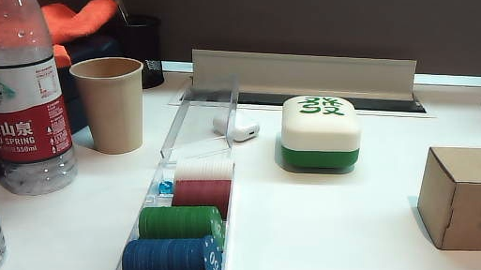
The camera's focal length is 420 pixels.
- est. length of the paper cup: 11.1 centimeters.
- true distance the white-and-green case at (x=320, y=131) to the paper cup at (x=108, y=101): 22.9 centimeters.
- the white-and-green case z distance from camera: 44.9 centimeters.
